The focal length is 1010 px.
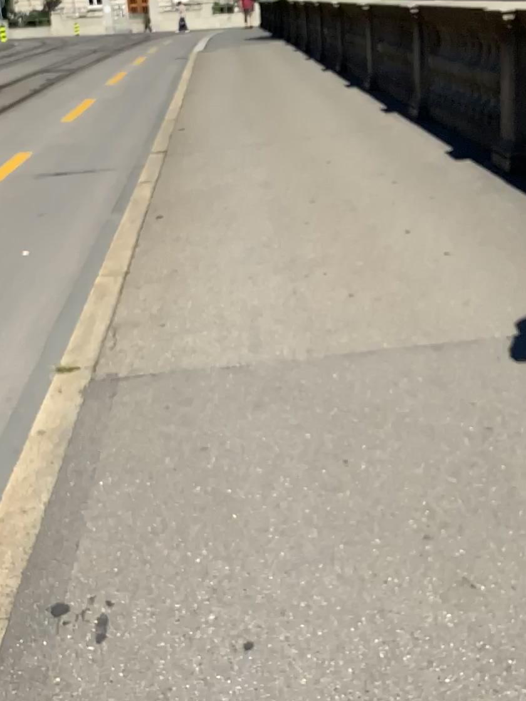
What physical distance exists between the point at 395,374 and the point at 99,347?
4.03 ft

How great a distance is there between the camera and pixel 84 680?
2.13 metres

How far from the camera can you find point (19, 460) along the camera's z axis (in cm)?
321

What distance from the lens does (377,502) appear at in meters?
2.72

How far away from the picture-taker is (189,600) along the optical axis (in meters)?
2.37

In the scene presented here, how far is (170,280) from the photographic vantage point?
472 centimetres

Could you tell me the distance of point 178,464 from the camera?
120 inches

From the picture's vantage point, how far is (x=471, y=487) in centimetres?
274

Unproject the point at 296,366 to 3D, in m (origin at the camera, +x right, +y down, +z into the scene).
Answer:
(0.13, 0.06, 3.75)

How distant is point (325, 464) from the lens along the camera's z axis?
296 cm

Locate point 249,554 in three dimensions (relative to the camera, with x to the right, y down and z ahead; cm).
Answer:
(-3, 51, 254)

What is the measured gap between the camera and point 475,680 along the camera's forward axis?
201cm

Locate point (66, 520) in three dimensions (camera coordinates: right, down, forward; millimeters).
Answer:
(-539, 467, 2776)
